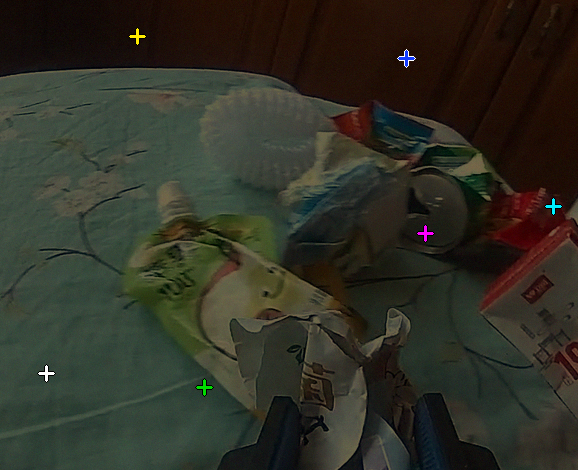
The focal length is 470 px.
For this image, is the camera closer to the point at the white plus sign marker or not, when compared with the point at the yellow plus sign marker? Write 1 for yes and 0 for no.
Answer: 1
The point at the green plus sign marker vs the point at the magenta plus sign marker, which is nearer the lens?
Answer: The point at the green plus sign marker.
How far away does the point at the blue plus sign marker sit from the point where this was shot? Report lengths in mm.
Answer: 826 millimeters.
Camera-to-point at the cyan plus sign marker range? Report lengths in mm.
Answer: 257 millimeters.
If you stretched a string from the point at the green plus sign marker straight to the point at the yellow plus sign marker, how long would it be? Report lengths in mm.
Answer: 1173 millimeters.
